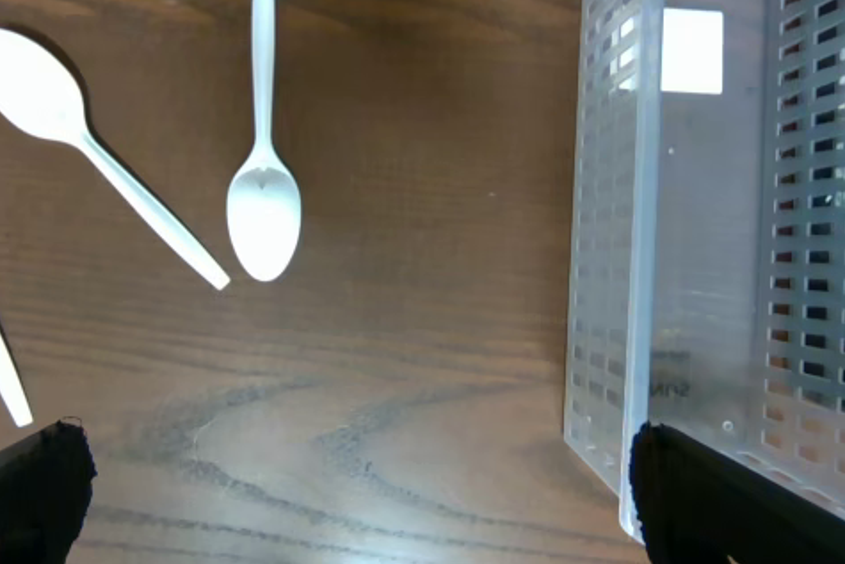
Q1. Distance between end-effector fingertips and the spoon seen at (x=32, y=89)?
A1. 27.5 cm

